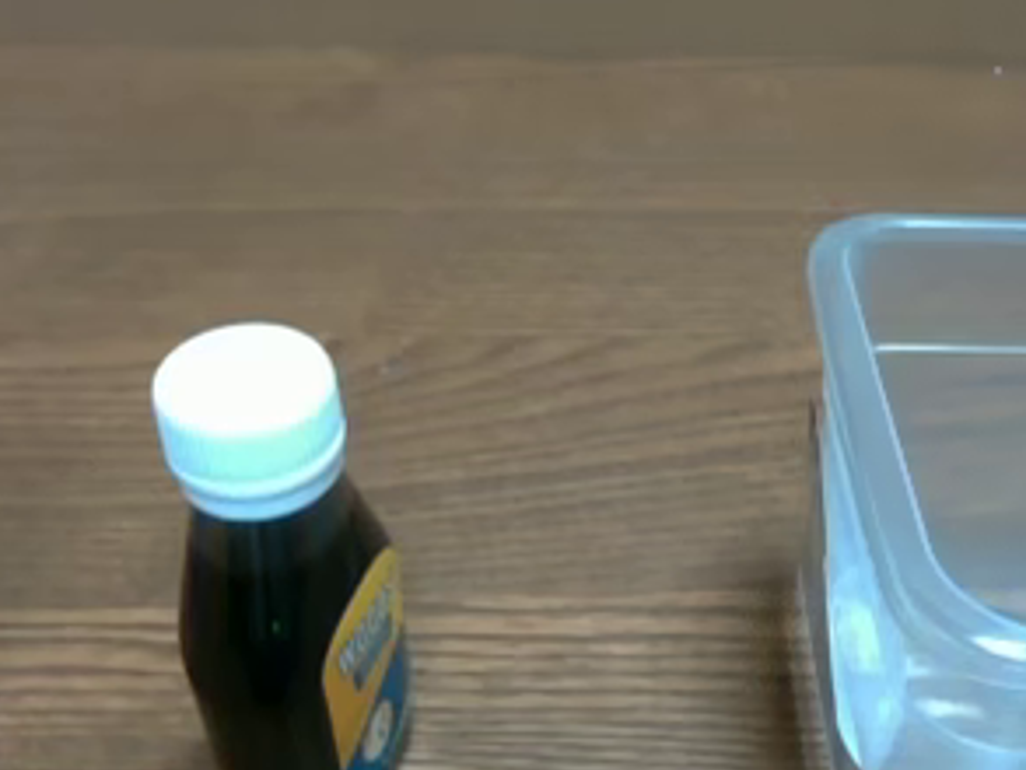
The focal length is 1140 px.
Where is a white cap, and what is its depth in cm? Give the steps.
Pixel: (250, 414)
Opposite edges: (164, 438), (339, 405)
Span in pixels = √((339 − 164)² + (438 − 405)²) = 178 px
True span ≈ 2.8 cm
Depth = focal length × true span / span in pixels = 1140 × 2.8 / 178 = 17.9 cm
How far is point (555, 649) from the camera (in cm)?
29.3
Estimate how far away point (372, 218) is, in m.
0.444
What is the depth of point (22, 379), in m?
0.362
